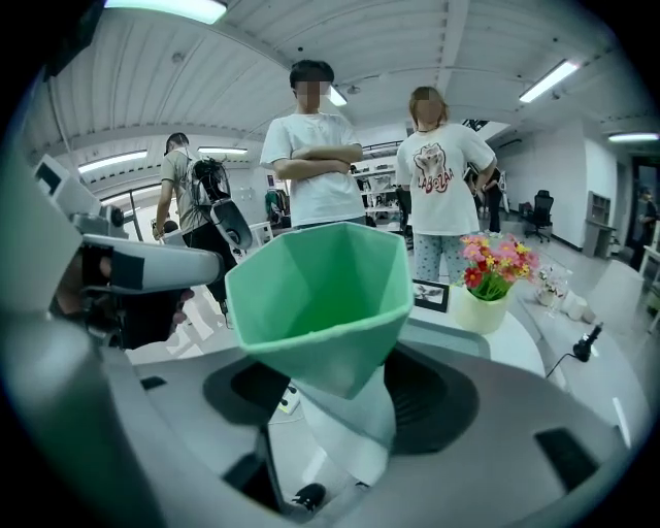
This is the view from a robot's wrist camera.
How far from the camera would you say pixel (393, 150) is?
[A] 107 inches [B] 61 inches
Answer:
A
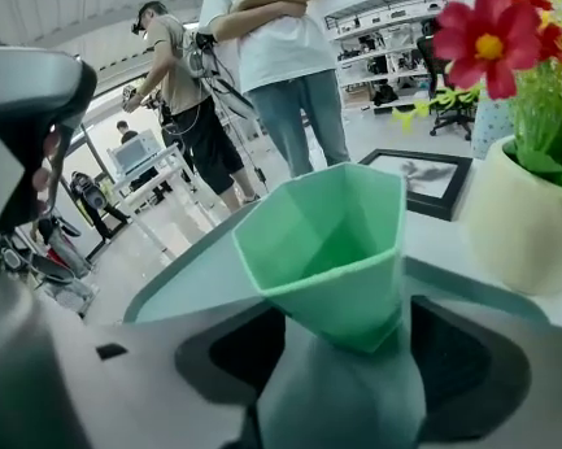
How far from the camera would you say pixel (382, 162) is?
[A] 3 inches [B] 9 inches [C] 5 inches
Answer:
B
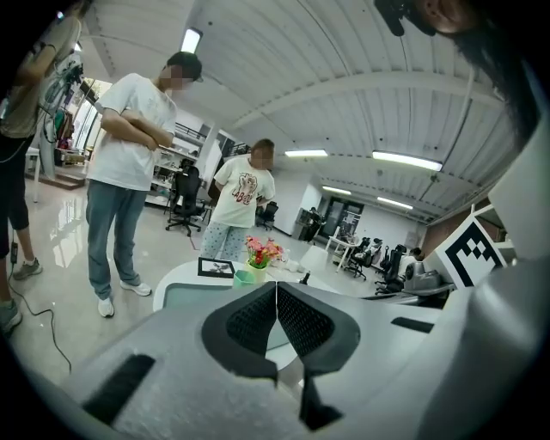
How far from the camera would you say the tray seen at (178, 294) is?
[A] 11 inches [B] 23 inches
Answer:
A
